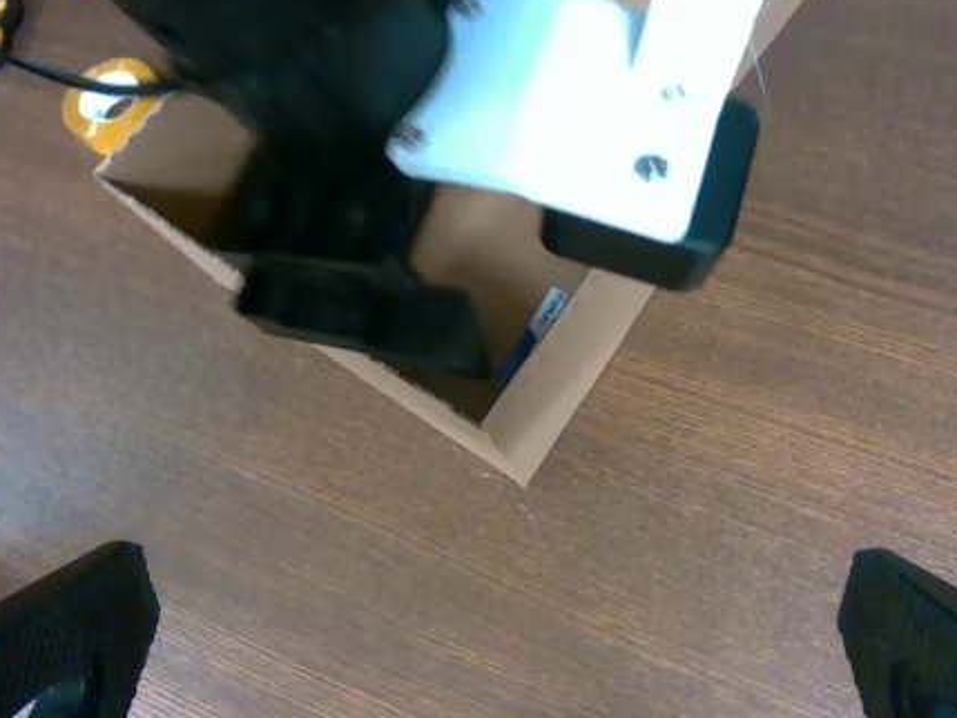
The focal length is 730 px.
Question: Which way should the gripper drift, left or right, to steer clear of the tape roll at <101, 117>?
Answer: right

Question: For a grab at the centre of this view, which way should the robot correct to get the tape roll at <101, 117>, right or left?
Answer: left

